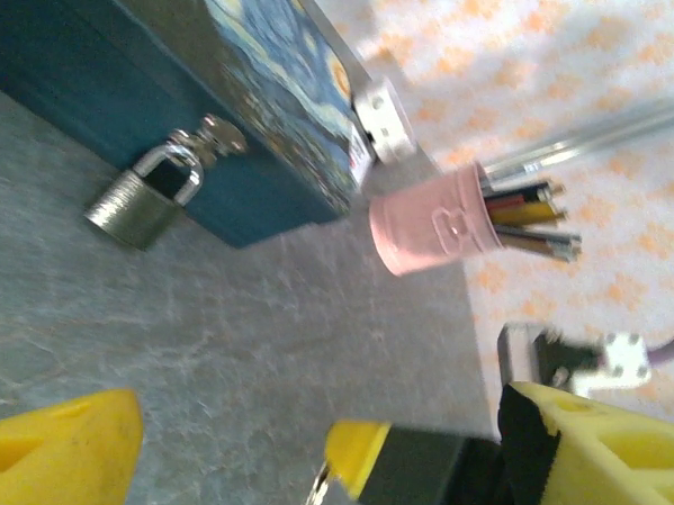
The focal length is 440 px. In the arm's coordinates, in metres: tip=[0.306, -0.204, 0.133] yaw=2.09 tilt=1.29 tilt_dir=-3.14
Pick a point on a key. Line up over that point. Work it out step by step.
Key: pixel (320, 494)
Spot straight below the gripper: (20, 444)
Gap right in the image ≈ 0.178 m
Gap up in the image ≈ -0.012 m
Image right, in the arm's axes = (cos(yaw), sin(yaw)) = (cos(2.09), sin(2.09)) = (-0.496, 0.868)
Image up, in the arm's axes = (-sin(yaw), cos(yaw)) = (-0.868, -0.496)
Move = gap right × image right + gap up × image up = 0.178 × (-0.496, 0.868) + (-0.012) × (-0.868, -0.496) = (-0.078, 0.160) m
Goal = tip + move = (0.306, -0.204) + (-0.078, 0.160) = (0.228, -0.044) m
Distance to move = √((-0.078)² + 0.160²) = 0.178 m
Lined up before the move (within 0.02 m)? 0.178 ≥ 0.02, so no
